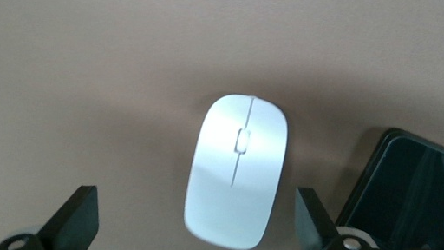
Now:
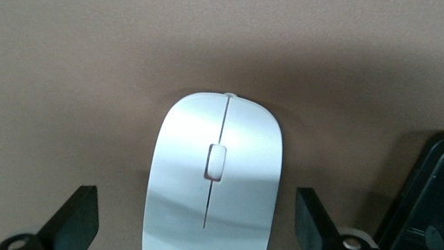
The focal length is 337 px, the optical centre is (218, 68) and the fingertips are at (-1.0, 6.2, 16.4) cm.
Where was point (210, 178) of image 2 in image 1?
[238, 152]
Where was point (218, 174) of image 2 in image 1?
[243, 149]
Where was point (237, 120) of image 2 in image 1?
[258, 113]
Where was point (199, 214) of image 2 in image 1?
[228, 177]
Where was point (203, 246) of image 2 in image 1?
[229, 201]
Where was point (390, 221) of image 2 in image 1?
[357, 188]
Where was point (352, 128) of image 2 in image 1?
[334, 123]
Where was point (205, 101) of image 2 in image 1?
[236, 100]
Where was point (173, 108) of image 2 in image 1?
[214, 104]
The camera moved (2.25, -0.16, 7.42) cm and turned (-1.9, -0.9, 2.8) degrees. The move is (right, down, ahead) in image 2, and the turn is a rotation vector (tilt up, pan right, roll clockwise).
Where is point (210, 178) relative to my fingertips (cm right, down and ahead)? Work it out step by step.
In image 1: (238, 152)
Lens distortion: small
Corrected for the turn = (238, 152) rotated by (1.9, 0.9, -2.8) degrees = (247, 139)
Shift in y = 139 - 178 = -39 px
Pixels from centre = 139 - 68 = 71 px
Depth = (focal length * move down - pixels from centre * move ahead) / shift = (337 * (-0.16) - 71 * 7.42) / (-39) = (-53.92 - 526.82) / (-39) = -580.74 / (-39) = 14.9 cm
Right of the camera = (x - centre x) * depth / focal length = (210 - 218) * 14.9 / 337 = -0.4 cm
Down from the camera = (y - centre y) * depth / focal length = (178 - 68) * 14.9 / 337 = 4.9 cm
From the fingertips = (right, down, depth) - fingertips = (-0.4, 4.9, 14.9) - (-1.0, 6.2, 16.4) = (0.6, -1.3, -1.5) cm
Between the fingers? maybe
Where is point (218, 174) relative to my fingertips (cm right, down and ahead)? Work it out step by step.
In image 1: (243, 149)
Lens distortion: small
Corrected for the turn = (243, 149) rotated by (1.9, 0.9, -2.8) degrees = (252, 136)
Shift in y = 136 - 174 = -38 px
Pixels from centre = 136 - 68 = 68 px
Depth = (focal length * move down - pixels from centre * move ahead) / shift = (337 * (-0.16) - 68 * 7.42) / (-38) = (-53.92 - 504.56) / (-38) = -558.48 / (-38) = 14.7 cm
Right of the camera = (x - centre x) * depth / focal length = (218 - 218) * 14.7 / 337 = 0.0 cm
Down from the camera = (y - centre y) * depth / focal length = (174 - 68) * 14.7 / 337 = 4.6 cm
From the fingertips = (right, down, depth) - fingertips = (0.0, 4.6, 14.7) - (-1.0, 6.2, 16.4) = (1.0, -1.6, -1.7) cm
Between the fingers? maybe
